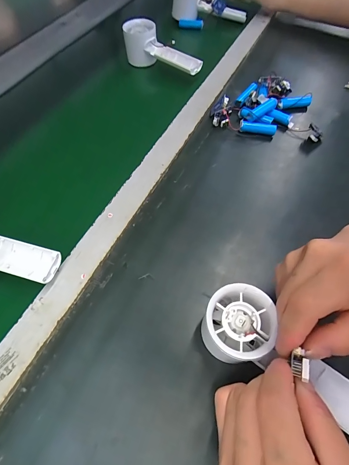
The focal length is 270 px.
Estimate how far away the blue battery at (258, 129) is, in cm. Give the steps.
Edges: (239, 126), (276, 131)
Real size ≈ 5.3 cm
Size in the image = √((276 - 239)² + (131 - 126)²) = 37 px
Depth = focal length × real size / size in the image = 270 × 5.3 / 37 = 38.7 cm
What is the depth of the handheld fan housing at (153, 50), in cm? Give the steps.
Edges: (126, 50), (203, 62)
Real size ≈ 13.4 cm
Size in the image = √((203 - 126)² + (62 - 50)²) = 78 px
Depth = focal length × real size / size in the image = 270 × 13.4 / 78 = 46.4 cm
